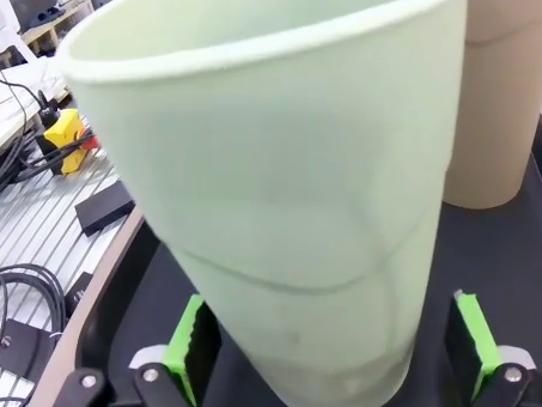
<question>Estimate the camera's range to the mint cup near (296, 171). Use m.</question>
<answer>Around 0.06m.</answer>
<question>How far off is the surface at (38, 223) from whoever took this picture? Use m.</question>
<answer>Maybe 0.57m.</answer>
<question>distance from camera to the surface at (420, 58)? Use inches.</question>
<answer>Close to 2in.</answer>
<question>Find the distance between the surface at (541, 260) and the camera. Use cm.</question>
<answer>Estimated at 19cm.</answer>
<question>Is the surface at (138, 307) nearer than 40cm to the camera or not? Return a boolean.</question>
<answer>true</answer>
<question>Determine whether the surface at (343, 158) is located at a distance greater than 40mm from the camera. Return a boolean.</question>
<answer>true</answer>
